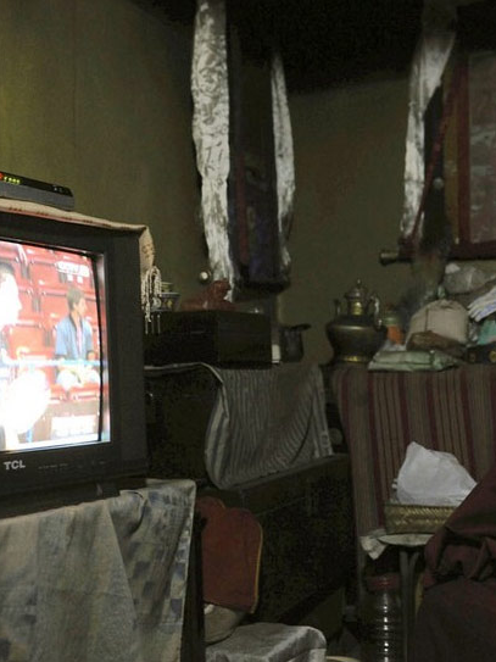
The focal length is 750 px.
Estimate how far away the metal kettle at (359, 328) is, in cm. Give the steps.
Endpoints: (359, 281), (359, 364)
Actual size ≈ 36.2 cm
Apparent size = 364 − 281 = 83 px
Distance from the camera = focal length × actual size ÷ apparent size = 750 × 36.2 ÷ 83 = 327.1 cm
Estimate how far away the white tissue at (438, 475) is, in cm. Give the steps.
Endpoints: (391, 484), (476, 484)
Actual size ≈ 28.8 cm
Apparent size = 476 − 391 = 85 px
Distance from the camera = focal length × actual size ÷ apparent size = 750 × 28.8 ÷ 85 = 254.1 cm
